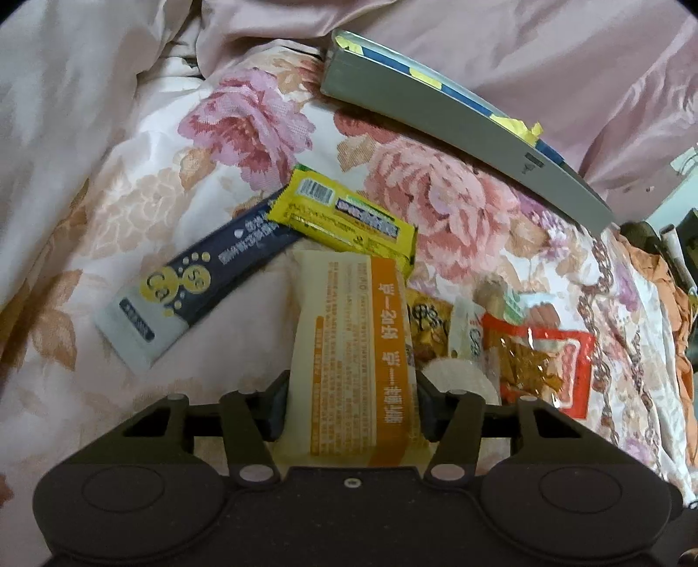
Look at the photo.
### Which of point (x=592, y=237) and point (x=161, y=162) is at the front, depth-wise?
point (x=161, y=162)

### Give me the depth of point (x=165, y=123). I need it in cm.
20.4 cm

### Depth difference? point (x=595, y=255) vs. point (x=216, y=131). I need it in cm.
11.8 cm

